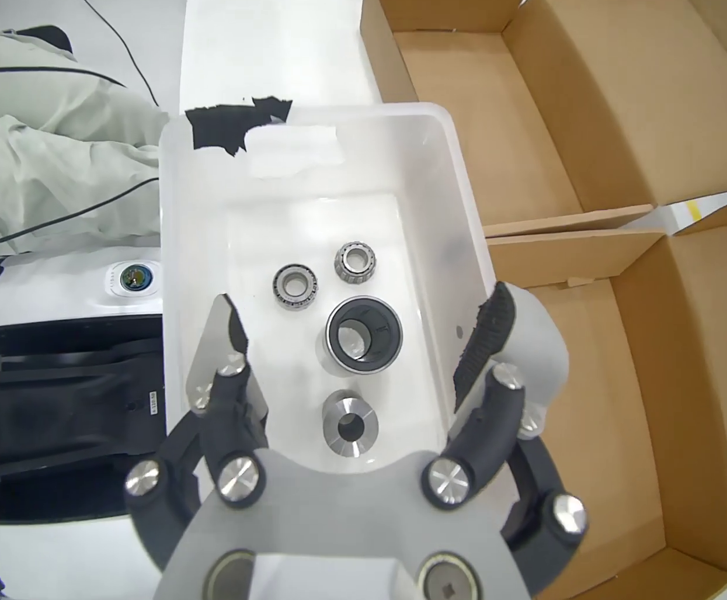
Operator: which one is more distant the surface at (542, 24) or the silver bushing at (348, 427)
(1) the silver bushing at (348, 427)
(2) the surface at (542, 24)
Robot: 2
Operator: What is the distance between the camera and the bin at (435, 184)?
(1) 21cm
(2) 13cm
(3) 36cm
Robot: 1
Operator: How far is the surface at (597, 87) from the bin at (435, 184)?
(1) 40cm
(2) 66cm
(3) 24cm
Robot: 3
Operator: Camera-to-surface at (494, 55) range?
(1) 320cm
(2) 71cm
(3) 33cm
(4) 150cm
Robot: 3
